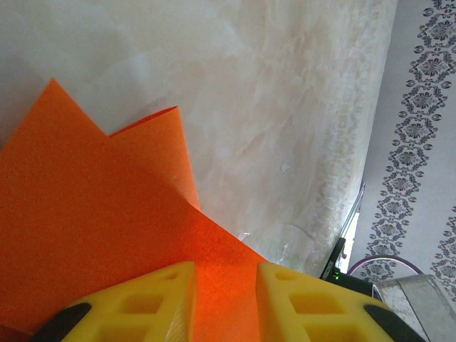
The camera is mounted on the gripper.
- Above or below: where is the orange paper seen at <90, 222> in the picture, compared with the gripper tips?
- Above.
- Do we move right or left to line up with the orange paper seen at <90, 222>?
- Left.
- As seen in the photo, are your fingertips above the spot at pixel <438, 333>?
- Yes.
